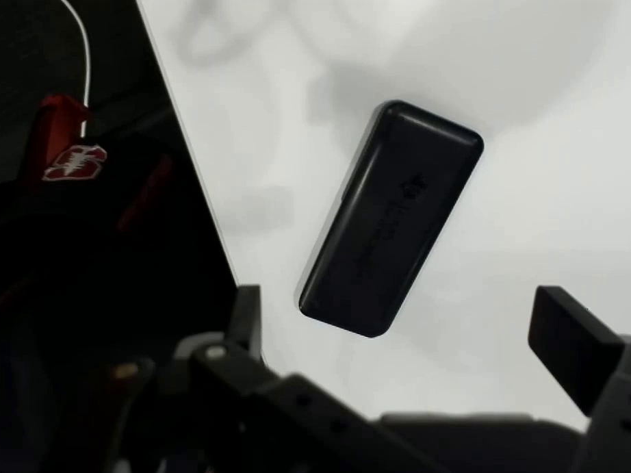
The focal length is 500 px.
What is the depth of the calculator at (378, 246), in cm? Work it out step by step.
Real size ≈ 19.1 cm
Edges: (343, 328), (435, 115)
Size in pixels = √((435 − 343)² + (328 − 115)²) = 232 px
Depth = focal length × real size ÷ size in pixels = 500 × 19.1 ÷ 232 = 41.2 cm
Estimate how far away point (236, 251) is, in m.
0.425
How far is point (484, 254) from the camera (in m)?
0.429
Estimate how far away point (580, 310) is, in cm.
13.7
